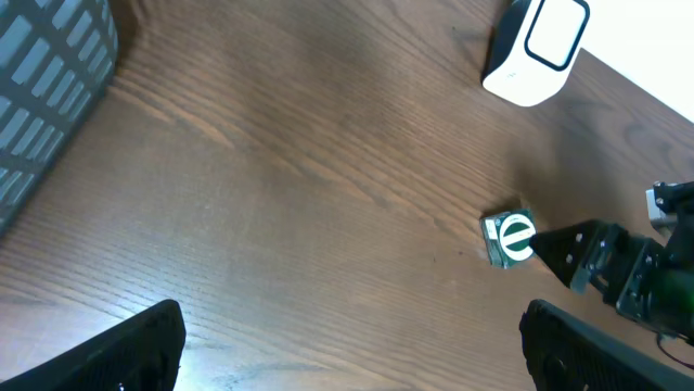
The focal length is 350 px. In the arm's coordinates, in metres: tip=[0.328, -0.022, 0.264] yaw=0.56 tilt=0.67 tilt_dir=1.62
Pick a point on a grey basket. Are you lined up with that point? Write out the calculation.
Grey basket: pixel (59, 37)
Spot straight below the gripper: (248, 259)
Error right in the picture ≈ -0.123 m
Error up in the picture ≈ 0.135 m
Picture right, in the arm's axes = (cos(yaw), sin(yaw)) = (cos(0.56), sin(0.56)) = (0.847, 0.531)
Picture up, in the arm's axes = (-sin(yaw), cos(yaw)) = (-0.531, 0.847)
Move = error right × picture right + error up × picture up = -0.123 × (0.847, 0.531) + 0.135 × (-0.531, 0.847) = (-0.176, 0.049) m
Target = tip + move = (0.328, -0.022) + (-0.176, 0.049) = (0.152, 0.027) m
Length of the move = √((-0.176)² + 0.049²) = 0.183 m
Lined up (within 0.02 m)? 0.183 ≥ 0.02, so no
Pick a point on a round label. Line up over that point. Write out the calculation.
Round label: pixel (516, 229)
Spot straight below the gripper: (248, 259)
Error right in the picture ≈ 0.316 m
Error up in the picture ≈ 0.033 m
Picture right, in the arm's axes = (cos(yaw), sin(yaw)) = (cos(0.56), sin(0.56)) = (0.847, 0.531)
Picture up, in the arm's axes = (-sin(yaw), cos(yaw)) = (-0.531, 0.847)
Move = error right × picture right + error up × picture up = 0.316 × (0.847, 0.531) + 0.033 × (-0.531, 0.847) = (0.250, 0.196) m
Target = tip + move = (0.328, -0.022) + (0.250, 0.196) = (0.578, 0.174) m
Length of the move = √(0.250² + 0.196²) = 0.318 m
Already lined up (within 0.02 m)? 0.318 ≥ 0.02, so no
